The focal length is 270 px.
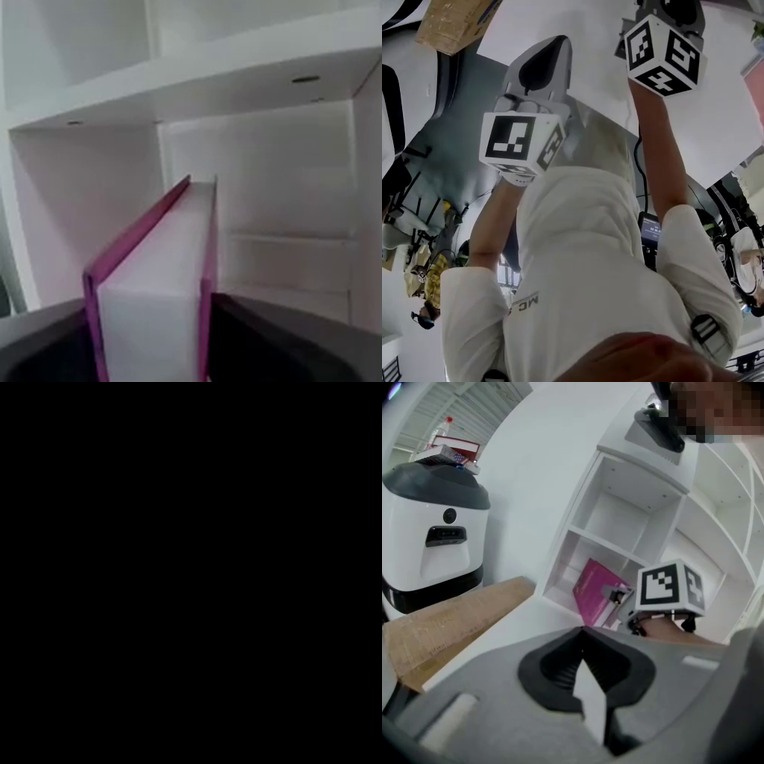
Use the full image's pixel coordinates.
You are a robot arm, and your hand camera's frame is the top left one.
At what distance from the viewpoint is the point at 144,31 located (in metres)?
0.354

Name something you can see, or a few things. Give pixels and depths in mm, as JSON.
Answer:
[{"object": "white shelf", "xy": [191, 80], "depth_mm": 121}]

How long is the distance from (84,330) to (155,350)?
22 mm

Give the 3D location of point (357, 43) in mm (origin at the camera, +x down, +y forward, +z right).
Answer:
(-52, 83, 60)

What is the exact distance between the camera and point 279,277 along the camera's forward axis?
367 mm

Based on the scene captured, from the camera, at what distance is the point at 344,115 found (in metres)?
0.295

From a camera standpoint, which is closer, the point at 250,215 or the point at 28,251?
the point at 28,251

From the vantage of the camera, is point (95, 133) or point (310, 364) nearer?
point (310, 364)

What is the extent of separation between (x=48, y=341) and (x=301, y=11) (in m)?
0.381

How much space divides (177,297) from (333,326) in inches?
1.78

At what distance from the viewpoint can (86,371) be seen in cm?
7.6

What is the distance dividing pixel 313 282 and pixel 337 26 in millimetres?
335

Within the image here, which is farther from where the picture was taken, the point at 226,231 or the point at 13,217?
the point at 226,231

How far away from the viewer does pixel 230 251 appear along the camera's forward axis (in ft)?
1.290

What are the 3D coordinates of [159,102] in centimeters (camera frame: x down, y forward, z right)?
(-6.0, 18.0, -2.1)

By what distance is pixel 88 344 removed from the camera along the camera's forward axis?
7.7 cm

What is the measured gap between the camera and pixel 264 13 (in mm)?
305

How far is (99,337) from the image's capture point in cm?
7.9
